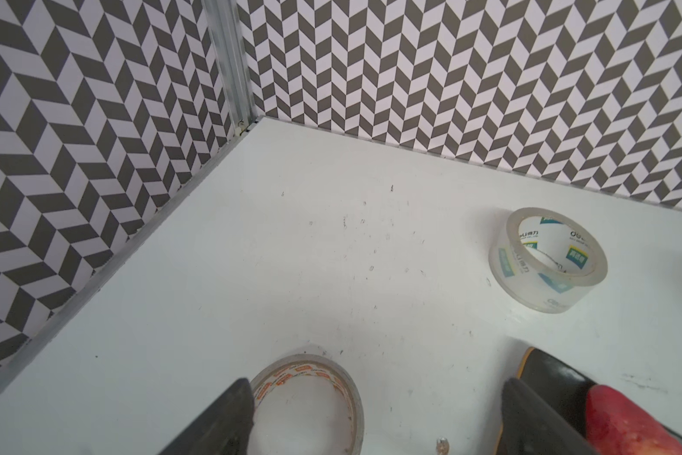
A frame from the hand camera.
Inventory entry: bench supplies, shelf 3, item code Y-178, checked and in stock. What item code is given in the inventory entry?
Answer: Y-178
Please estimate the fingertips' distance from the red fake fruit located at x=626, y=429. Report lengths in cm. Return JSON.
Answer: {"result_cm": 22.6}
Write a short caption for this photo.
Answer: A gripper's view of a white work surface enclosed by zigzag-patterned walls.
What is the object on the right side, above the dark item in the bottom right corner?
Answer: It is a roll of clear packing tape.
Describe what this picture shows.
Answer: Two rolls of tape and a red object by a dark, orange-edged item sit on a scuffed white surface, with black-and-white patterned walls behind and dark gripper fingers at the bottom.
